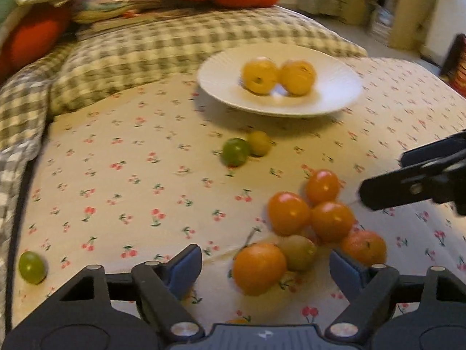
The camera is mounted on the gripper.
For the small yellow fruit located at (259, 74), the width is 4.7 cm.
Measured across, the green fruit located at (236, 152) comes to 2.8 cm.
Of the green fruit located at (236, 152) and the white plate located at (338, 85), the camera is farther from the white plate.
